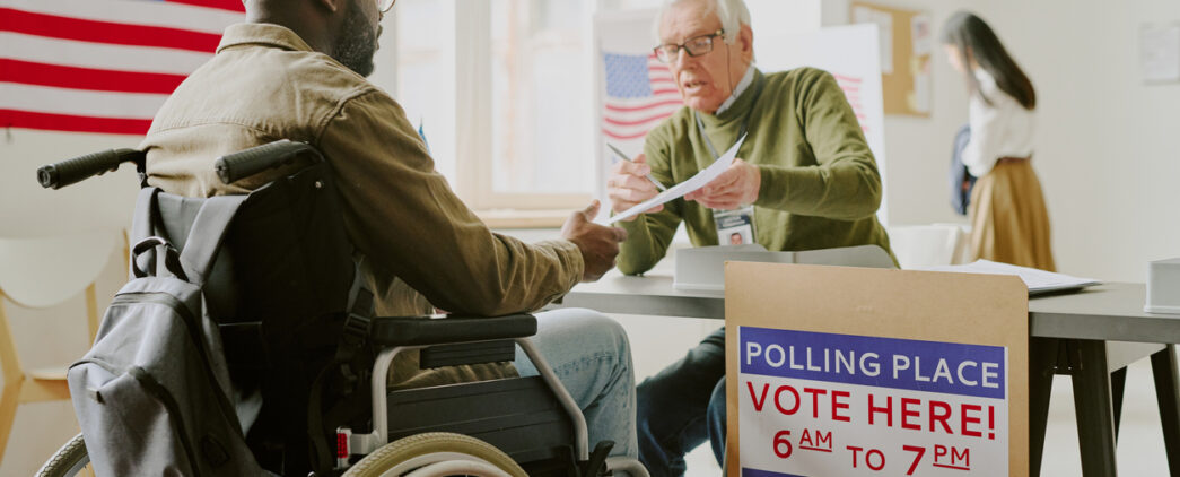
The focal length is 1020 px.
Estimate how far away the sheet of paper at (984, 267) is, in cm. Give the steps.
Edges: (921, 269), (1099, 282)
True size ≈ 26.3 cm
Apparent size = √((1099 − 921)² + (282 − 269)²) = 178 px
Depth = focal length × true size ÷ apparent size = 1020 × 26.3 ÷ 178 = 150.7 cm
